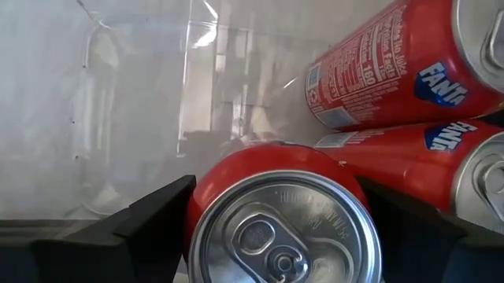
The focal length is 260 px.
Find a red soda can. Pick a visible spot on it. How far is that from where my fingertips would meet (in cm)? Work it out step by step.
Where the fingertips would meet: pixel (277, 188), depth ≈ 11.0 cm
Red soda can: pixel (280, 229), depth ≈ 7.4 cm
Forward = object depth − fingertip depth = 7.4 − 11.0 = -3.6 cm
Right of the fingertips ≈ -0.2 cm
Down from the fingertips ≈ 0.6 cm
Total distance = √(forward² + right² + down²) = √((-3.6)² + (-0.2)² + 0.6²) = 3.7 cm
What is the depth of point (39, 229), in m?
0.169
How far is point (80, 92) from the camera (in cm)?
18.0
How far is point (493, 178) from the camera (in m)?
0.095
